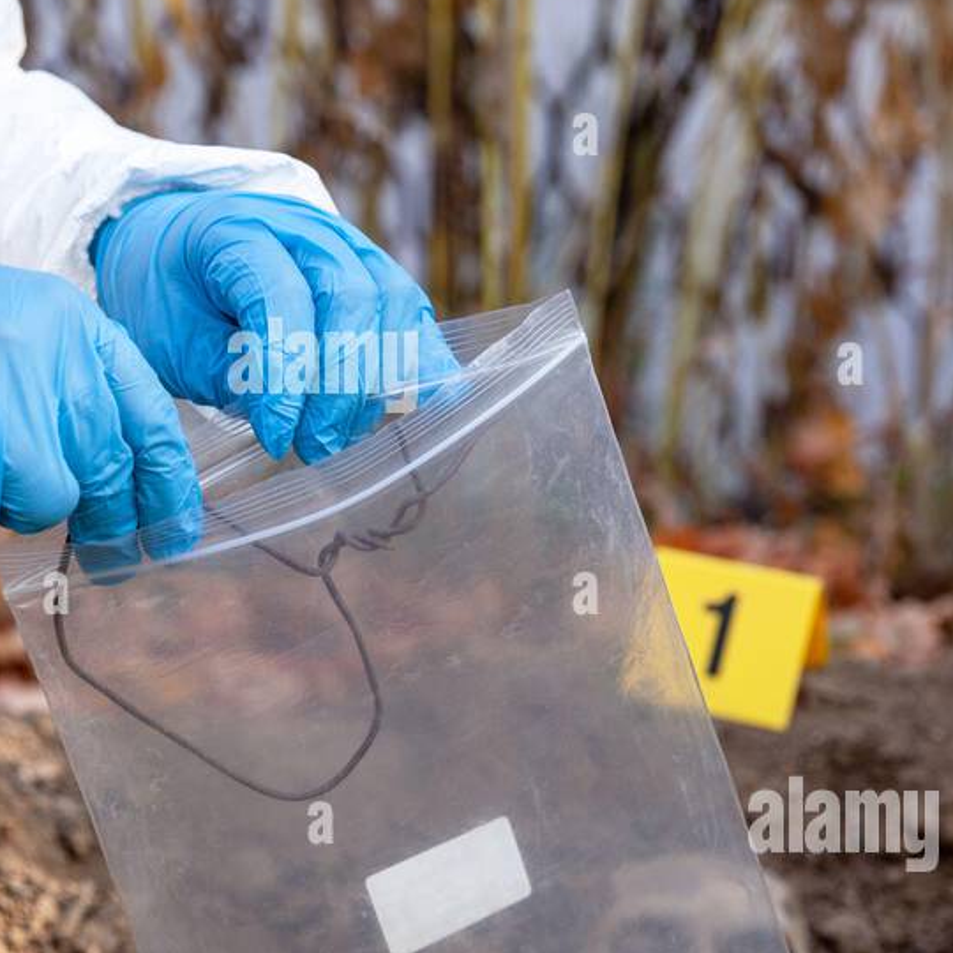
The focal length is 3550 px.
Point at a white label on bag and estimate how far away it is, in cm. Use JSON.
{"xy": [447, 888], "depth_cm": 125.5}
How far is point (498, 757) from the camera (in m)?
1.251
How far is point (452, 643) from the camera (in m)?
1.247
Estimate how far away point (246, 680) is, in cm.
124.5
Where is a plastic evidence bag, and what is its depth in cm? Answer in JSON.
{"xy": [427, 779], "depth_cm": 125.1}
